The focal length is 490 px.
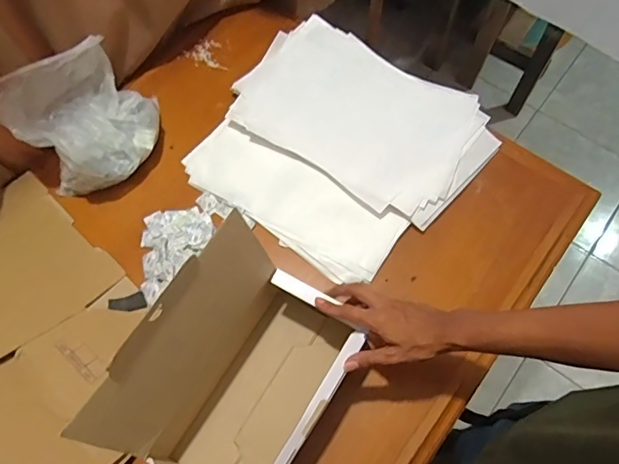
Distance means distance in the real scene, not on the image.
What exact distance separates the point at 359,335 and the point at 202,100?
0.527 meters

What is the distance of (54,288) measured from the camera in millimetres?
732

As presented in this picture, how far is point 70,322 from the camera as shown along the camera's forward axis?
0.706m

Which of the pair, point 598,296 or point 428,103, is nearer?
point 428,103

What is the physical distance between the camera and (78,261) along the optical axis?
0.761 meters

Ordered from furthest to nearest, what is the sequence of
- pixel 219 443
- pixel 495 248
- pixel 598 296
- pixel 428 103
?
1. pixel 598 296
2. pixel 428 103
3. pixel 495 248
4. pixel 219 443

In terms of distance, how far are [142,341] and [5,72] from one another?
0.478 metres

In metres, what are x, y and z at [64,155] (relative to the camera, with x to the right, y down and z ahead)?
(-0.363, -0.112, 0.730)

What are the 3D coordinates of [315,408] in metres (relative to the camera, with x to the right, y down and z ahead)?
(0.008, 0.210, 0.568)

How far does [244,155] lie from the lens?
82.7 cm

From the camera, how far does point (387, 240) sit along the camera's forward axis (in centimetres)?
76.8

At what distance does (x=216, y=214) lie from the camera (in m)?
0.794

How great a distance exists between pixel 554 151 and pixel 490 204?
117.3 centimetres

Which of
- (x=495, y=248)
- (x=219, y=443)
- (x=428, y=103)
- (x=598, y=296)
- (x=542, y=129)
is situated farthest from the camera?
(x=542, y=129)

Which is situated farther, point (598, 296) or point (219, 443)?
point (598, 296)

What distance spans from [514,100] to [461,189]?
1247mm

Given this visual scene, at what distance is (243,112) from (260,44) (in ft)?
0.622

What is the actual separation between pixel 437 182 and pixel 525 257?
179 mm

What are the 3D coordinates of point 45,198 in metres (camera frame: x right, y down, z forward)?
(-0.439, -0.054, 0.814)

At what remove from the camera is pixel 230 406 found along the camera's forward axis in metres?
0.680

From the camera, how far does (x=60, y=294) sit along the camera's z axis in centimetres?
72.7

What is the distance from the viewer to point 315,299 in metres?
0.625

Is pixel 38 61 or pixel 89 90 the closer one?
pixel 38 61
